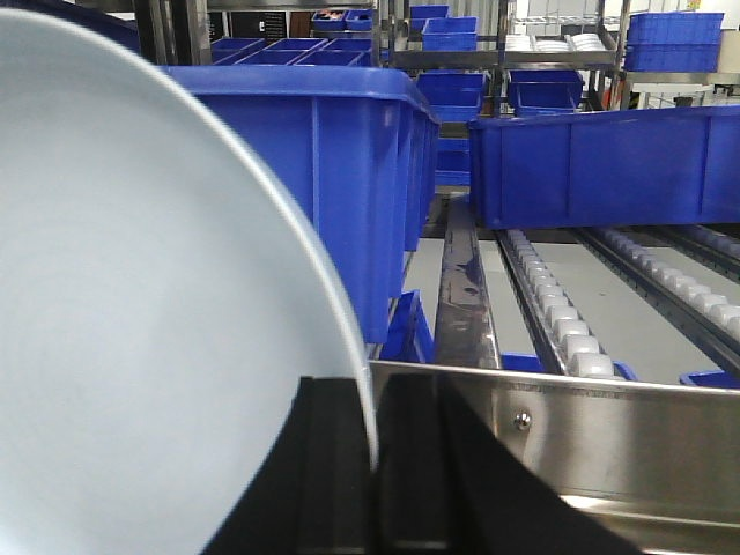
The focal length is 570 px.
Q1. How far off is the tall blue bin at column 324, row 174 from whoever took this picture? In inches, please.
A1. 11.6 inches.

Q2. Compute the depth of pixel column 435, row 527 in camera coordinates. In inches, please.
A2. 3.0 inches.

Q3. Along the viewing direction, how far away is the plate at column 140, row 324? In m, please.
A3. 0.144 meters.

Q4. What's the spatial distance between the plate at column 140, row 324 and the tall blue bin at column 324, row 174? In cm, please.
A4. 16.6 centimeters.

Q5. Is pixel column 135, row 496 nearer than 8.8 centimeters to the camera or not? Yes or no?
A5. No.

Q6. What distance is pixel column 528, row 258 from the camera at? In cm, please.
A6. 67.5 centimeters.

